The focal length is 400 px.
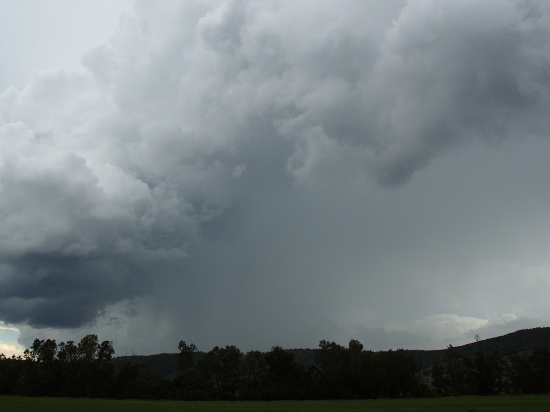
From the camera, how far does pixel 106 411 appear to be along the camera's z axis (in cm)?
5374

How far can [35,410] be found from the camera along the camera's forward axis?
5231 centimetres

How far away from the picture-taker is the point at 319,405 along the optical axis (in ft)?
251

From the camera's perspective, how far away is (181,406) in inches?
2882

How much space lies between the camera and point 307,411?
2236 inches

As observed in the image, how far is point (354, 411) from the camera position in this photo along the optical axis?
55054 millimetres

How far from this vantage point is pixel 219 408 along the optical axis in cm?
6525
